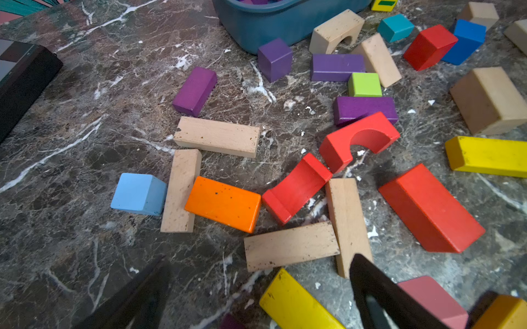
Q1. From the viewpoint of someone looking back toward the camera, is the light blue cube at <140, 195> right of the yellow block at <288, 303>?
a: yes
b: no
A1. a

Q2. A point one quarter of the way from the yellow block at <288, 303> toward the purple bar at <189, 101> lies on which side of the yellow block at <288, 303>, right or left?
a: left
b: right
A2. a

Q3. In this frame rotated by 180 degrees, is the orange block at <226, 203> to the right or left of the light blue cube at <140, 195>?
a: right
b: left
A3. b

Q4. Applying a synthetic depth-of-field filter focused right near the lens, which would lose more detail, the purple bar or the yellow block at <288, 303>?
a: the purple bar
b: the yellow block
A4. a

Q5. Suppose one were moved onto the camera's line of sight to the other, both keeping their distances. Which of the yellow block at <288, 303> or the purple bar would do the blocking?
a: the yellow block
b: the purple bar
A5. a

